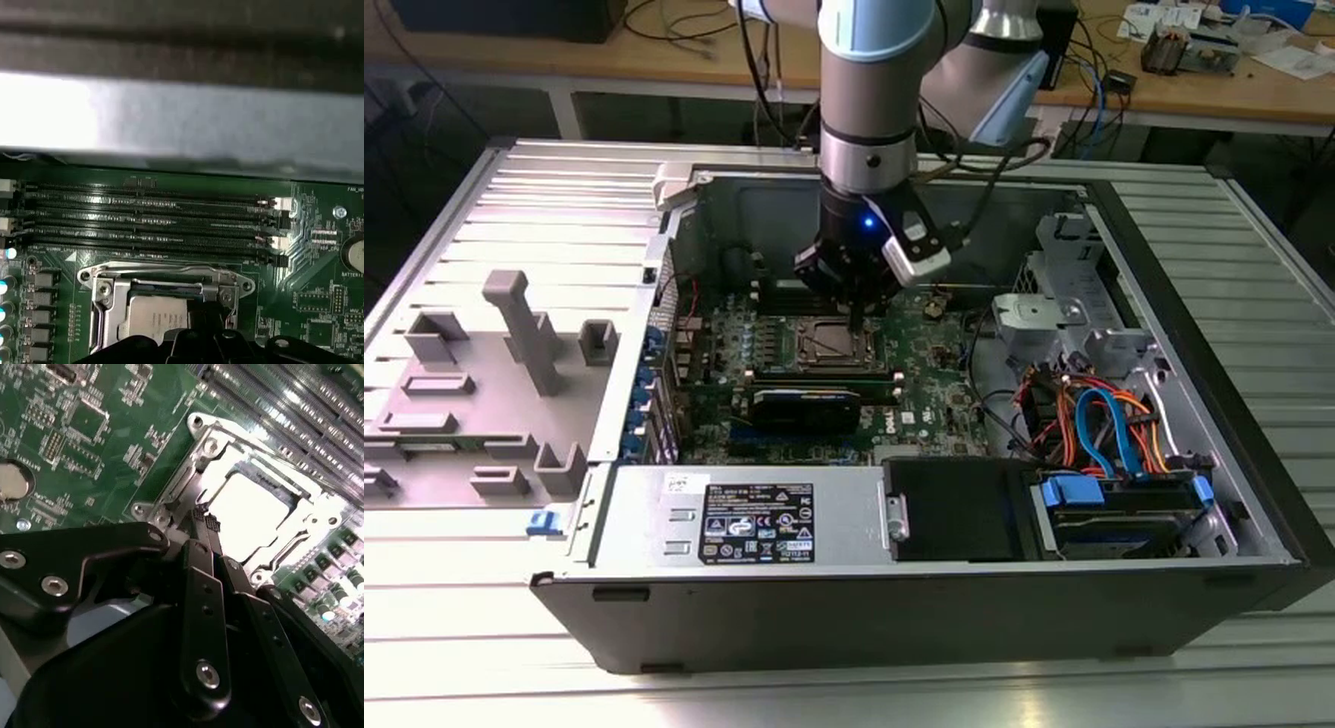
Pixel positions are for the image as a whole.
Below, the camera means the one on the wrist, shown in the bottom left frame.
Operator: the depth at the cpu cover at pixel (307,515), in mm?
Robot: It's roughly 164 mm from the lens.
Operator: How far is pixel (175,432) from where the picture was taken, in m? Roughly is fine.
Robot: Approximately 0.15 m.
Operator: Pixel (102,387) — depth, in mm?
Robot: 139 mm, roughly.
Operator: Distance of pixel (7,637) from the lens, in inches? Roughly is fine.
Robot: It's roughly 3 in from the lens.
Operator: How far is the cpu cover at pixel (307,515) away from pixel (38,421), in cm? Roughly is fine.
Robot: Straight line: 15 cm.
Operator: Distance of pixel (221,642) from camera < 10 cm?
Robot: Yep.
